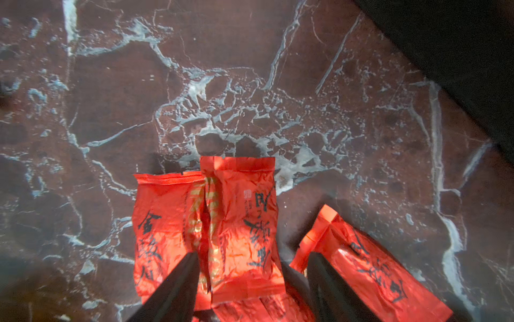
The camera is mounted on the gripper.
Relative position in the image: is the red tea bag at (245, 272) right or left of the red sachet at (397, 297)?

left

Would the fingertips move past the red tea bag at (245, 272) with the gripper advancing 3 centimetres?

Yes.

